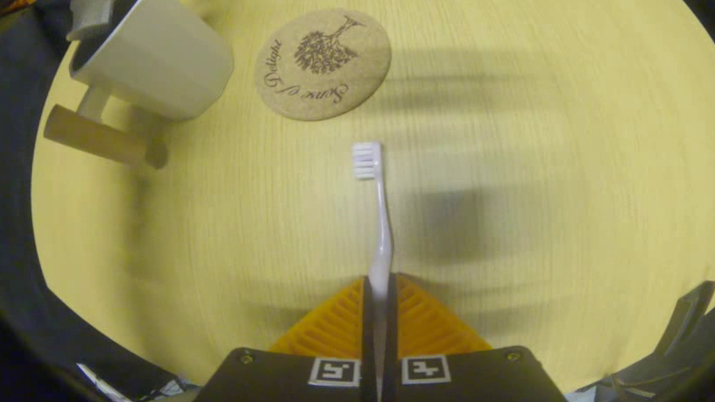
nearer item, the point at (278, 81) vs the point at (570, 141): the point at (570, 141)
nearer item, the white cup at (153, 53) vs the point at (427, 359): the point at (427, 359)
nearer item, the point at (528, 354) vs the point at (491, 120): the point at (528, 354)
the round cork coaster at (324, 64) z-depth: 0.150 m
